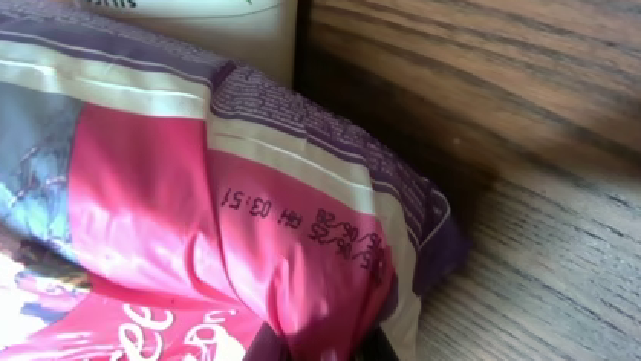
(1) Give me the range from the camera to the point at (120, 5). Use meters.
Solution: Roughly 0.101m from the viewpoint.
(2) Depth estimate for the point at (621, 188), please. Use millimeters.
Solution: The camera is 85mm from the point at (621, 188).
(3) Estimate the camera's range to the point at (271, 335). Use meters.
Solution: Estimated at 0.081m.
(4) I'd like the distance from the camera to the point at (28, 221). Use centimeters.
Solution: Approximately 8.7cm.
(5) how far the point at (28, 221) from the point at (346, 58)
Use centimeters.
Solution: They're about 7.3cm apart.
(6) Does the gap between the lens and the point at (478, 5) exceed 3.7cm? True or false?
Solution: True.
